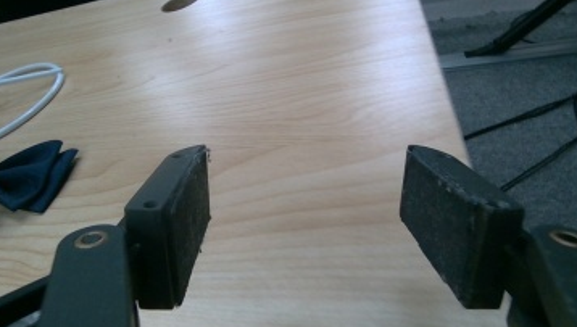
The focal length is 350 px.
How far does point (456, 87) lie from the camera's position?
4.008ft

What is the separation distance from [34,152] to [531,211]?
3.313ft

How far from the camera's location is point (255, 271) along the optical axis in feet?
0.490

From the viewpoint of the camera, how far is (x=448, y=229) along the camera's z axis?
0.266 ft

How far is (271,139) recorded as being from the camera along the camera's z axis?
20.2cm

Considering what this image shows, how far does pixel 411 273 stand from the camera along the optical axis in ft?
0.440

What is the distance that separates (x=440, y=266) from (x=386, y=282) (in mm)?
53

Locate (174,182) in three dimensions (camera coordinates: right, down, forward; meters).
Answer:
(-0.027, 0.004, 0.081)

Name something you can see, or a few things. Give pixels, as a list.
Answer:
- bow tie (10, 173)

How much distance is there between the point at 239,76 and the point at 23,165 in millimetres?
156

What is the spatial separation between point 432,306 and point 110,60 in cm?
34.3

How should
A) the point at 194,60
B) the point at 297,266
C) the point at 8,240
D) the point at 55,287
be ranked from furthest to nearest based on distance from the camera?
the point at 194,60 → the point at 8,240 → the point at 297,266 → the point at 55,287

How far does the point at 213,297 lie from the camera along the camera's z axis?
0.479 feet

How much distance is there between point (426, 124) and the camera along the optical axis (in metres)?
0.181

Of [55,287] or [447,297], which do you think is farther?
[447,297]

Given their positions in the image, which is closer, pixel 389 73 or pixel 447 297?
pixel 447 297

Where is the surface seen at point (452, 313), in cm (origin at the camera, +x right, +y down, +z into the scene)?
(5.6, 5.1, 12.2)

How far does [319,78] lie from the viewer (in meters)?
0.230
